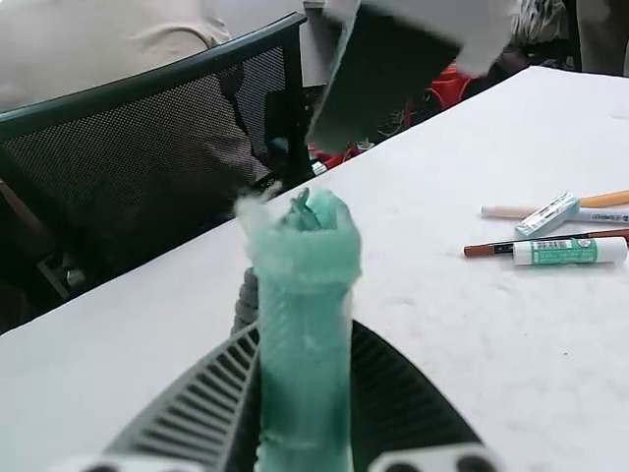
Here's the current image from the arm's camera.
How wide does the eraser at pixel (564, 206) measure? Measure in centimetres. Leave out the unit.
2.1
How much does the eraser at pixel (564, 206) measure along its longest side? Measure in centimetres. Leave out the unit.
6.2
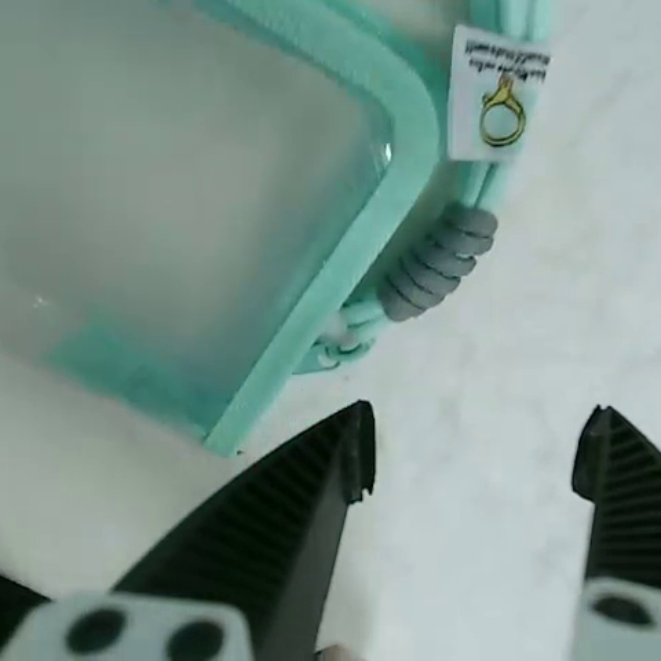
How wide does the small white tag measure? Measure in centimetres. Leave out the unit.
2.1
